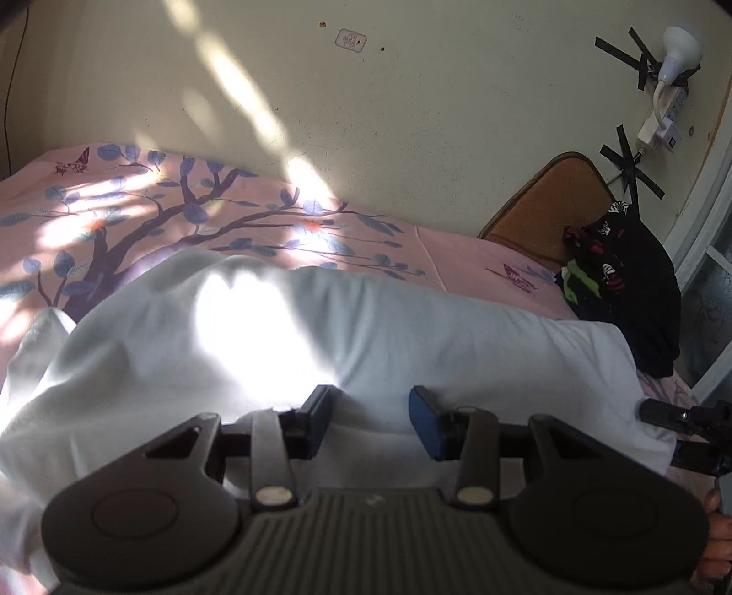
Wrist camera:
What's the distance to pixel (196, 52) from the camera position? 267 millimetres
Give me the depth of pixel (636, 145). 398 millimetres
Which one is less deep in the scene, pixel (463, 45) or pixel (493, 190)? pixel (463, 45)
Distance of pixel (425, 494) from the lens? 60 millimetres
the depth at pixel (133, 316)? 119 millimetres
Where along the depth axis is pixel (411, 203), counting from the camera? 441 millimetres
